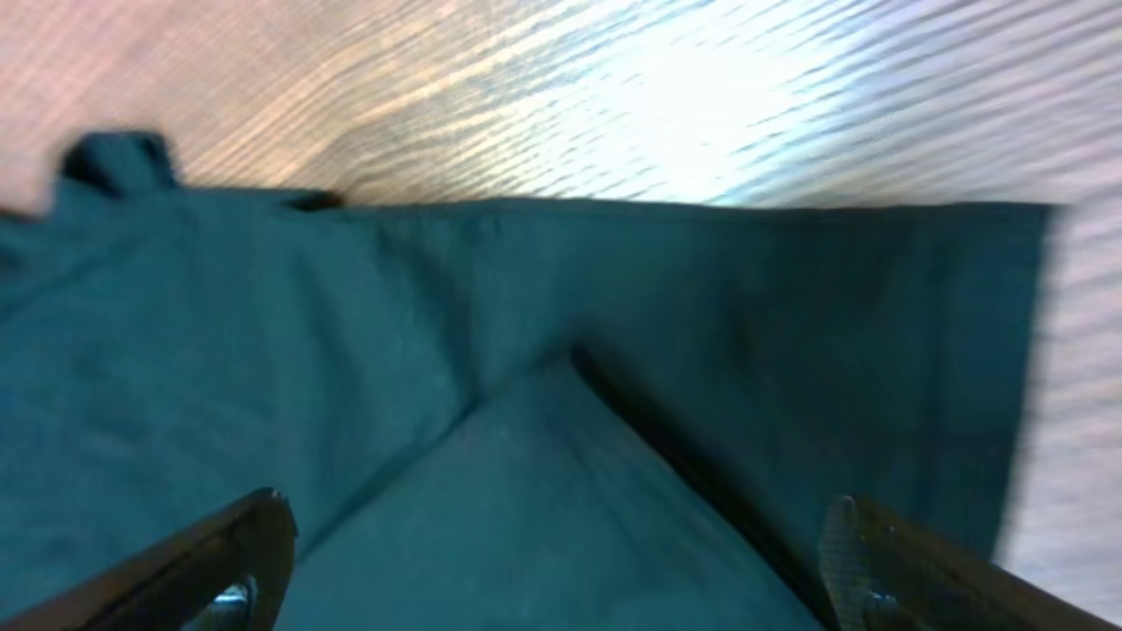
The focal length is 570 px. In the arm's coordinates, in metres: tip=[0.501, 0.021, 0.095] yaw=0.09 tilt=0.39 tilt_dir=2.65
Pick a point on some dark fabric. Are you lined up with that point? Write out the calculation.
Dark fabric: at (525, 386)
Spot straight below the gripper: (656, 356)
Gap right in the picture: about -0.048 m
Gap up in the picture: about -0.017 m
Picture right, in the arm's axes = (cos(yaw), sin(yaw)) = (cos(0.09), sin(0.09)) = (0.996, 0.090)
Picture up, in the arm's axes = (-sin(yaw), cos(yaw)) = (-0.090, 0.996)
Move = gap right * picture right + gap up * picture up = -0.048 * (0.996, 0.090) + (-0.017) * (-0.090, 0.996) = (-0.046, -0.021) m
Goal = tip + move = (0.501, 0.021) + (-0.046, -0.021) = (0.455, 0.000) m
Distance to move = sqrt((-0.046)^2 + (-0.021)^2) = 0.051 m
Lined up (within 0.02 m)? 0.051 >= 0.02, so no
